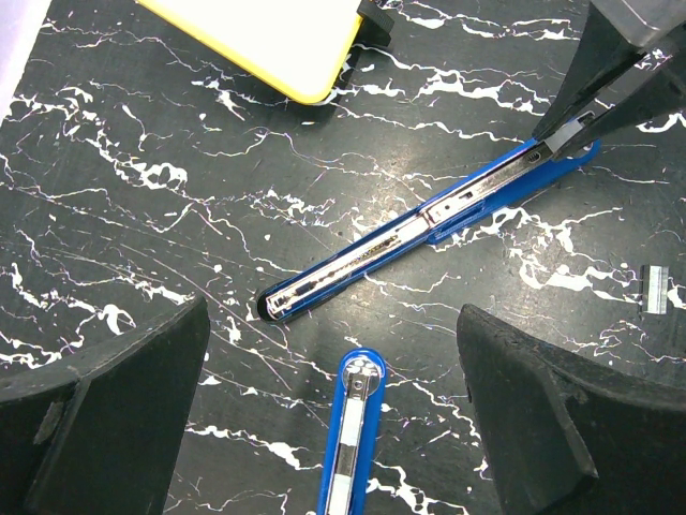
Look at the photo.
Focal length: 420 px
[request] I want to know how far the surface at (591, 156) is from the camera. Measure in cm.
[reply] 31.7 centimetres
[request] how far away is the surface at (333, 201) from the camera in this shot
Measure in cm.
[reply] 34.4 centimetres
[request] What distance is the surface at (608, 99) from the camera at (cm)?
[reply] 25.1 centimetres
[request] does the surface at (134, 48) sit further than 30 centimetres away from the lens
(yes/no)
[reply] yes
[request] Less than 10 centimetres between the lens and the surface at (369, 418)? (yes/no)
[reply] no
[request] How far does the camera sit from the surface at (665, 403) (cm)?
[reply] 6.2 centimetres
